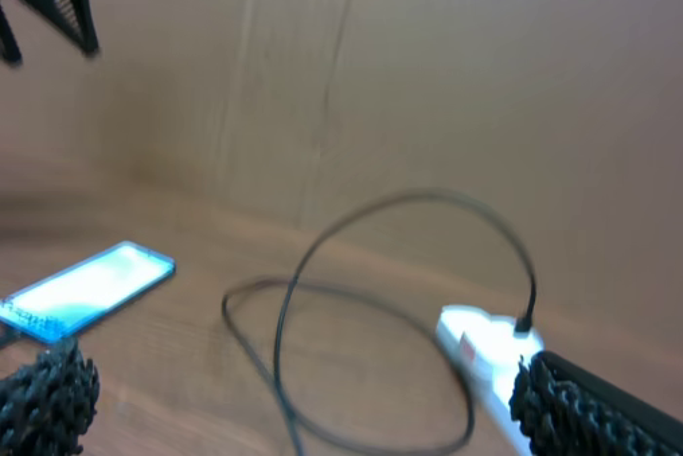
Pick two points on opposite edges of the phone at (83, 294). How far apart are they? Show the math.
True size ≈ 16.2 cm
Endpoints: (14, 327), (165, 255)
Size in pixels = √((165 − 14)² + (327 − 255)²) = 167 px
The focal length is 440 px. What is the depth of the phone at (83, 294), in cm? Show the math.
Depth = focal length × true size / size in pixels = 440 × 16.2 / 167 = 42.7 cm
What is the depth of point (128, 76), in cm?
67.9
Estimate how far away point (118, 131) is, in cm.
71.2
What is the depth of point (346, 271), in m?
0.575
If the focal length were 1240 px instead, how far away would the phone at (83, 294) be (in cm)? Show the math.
Depth = focal length × true size / size in pixels = 1240 × 16.2 / 167 = 120.3 cm
